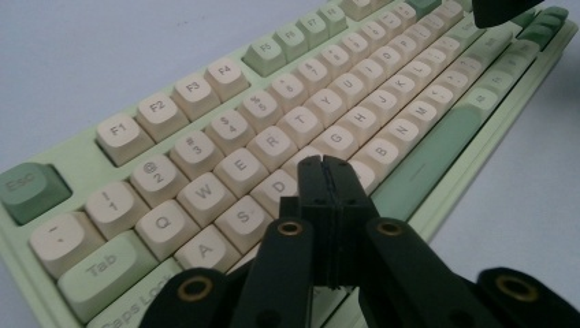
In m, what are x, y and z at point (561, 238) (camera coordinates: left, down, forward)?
(-0.138, 0.038, 0.150)

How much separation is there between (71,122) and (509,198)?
0.253 meters

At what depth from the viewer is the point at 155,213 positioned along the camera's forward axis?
0.368 ft

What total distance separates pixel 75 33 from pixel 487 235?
303 millimetres

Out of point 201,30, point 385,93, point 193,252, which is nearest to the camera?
point 193,252

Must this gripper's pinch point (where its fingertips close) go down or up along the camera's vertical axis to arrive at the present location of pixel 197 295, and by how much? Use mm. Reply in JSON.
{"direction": "down", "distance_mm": 18}

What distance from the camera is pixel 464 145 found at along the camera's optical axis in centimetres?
14.9

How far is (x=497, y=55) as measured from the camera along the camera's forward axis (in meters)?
0.193

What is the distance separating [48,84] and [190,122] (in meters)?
0.123

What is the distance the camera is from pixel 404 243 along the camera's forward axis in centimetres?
6.4

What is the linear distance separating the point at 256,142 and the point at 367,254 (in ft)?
0.262

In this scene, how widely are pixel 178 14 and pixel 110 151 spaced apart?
169 mm

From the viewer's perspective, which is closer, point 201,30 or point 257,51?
point 257,51

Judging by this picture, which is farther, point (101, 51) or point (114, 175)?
point (101, 51)

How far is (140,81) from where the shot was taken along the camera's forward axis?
0.645 feet

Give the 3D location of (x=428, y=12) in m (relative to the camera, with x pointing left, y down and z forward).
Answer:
(-0.100, -0.109, 0.212)

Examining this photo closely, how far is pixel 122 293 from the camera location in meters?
0.101

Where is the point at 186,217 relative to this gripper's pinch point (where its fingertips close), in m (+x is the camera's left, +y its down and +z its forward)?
(0.049, 0.013, 0.000)

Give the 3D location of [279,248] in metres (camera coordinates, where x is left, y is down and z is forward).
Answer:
(0.002, 0.018, 0.063)

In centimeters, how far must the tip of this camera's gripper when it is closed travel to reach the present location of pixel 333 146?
3.0

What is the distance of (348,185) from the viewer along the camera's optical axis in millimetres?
85

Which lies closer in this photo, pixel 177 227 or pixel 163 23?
pixel 177 227

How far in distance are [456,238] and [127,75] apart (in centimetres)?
22.1

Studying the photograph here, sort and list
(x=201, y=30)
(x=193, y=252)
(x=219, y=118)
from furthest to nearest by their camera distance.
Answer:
(x=201, y=30)
(x=219, y=118)
(x=193, y=252)

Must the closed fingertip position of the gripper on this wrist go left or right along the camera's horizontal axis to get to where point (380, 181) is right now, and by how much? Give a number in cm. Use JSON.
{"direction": "right", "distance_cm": 3.1}

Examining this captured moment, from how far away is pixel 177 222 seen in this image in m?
0.112

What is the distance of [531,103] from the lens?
0.206 metres
